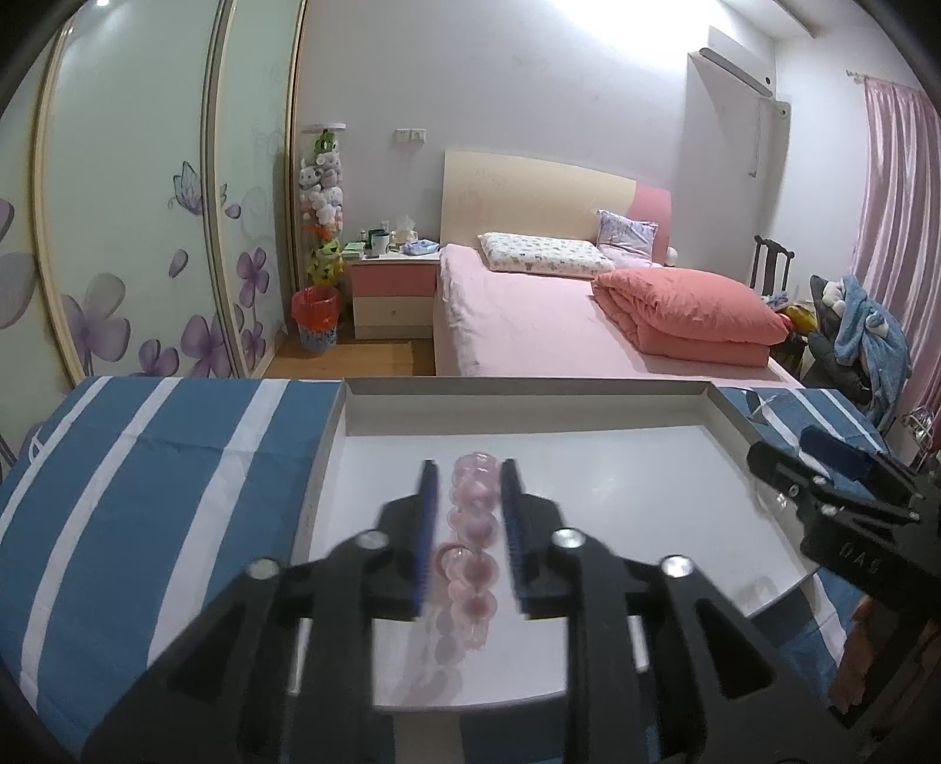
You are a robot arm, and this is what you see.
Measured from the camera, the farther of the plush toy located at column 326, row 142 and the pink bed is the plush toy.
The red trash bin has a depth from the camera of 162.2 centimeters.
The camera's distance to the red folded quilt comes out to 97.6 centimeters.
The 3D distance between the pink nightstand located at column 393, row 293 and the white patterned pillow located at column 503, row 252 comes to 58.8 centimeters.
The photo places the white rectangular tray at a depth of 23.5 centimeters.
